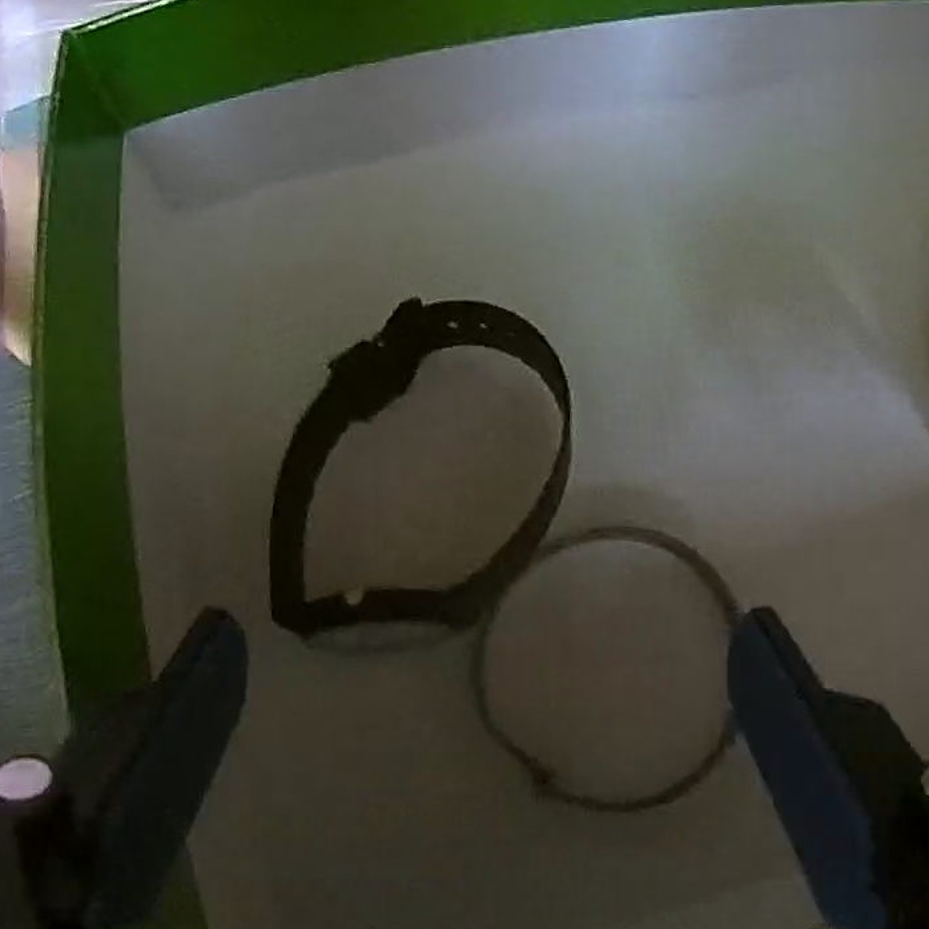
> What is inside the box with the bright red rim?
The box's rim is green, not red, and it holds a dark buckled strap and a thin hoop.
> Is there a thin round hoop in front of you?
Yes, there is.
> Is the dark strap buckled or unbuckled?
Buckled into a loop.
> Across, is the black strap at 470,318 bigger than 3 centimeters? Return a boolean.
True
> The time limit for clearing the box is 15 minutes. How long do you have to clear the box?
You have 15 minutes to clear the box.
